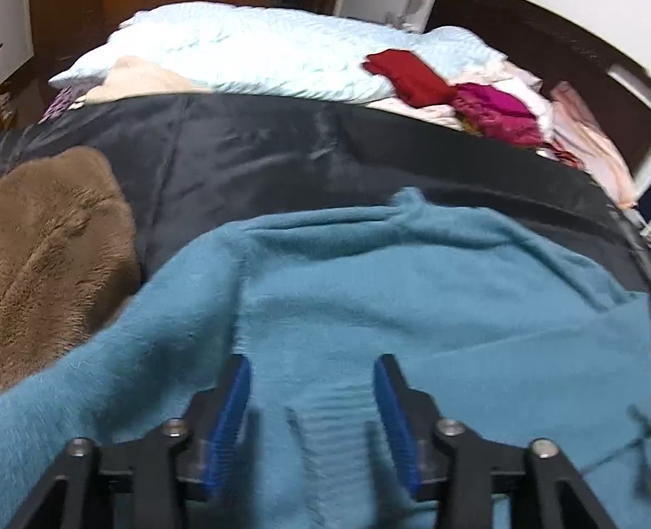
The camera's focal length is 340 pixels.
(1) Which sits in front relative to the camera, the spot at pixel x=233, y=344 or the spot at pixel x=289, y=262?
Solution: The spot at pixel x=233, y=344.
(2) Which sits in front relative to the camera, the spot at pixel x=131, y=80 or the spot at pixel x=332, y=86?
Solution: The spot at pixel x=131, y=80.
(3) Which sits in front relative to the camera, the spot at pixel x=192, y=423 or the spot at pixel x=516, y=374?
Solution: The spot at pixel x=192, y=423.
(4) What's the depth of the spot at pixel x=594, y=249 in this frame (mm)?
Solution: 315 millimetres.
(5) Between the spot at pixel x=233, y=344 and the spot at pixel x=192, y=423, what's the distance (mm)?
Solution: 78 millimetres.
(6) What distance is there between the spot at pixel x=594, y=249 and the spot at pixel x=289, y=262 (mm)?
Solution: 372 millimetres.
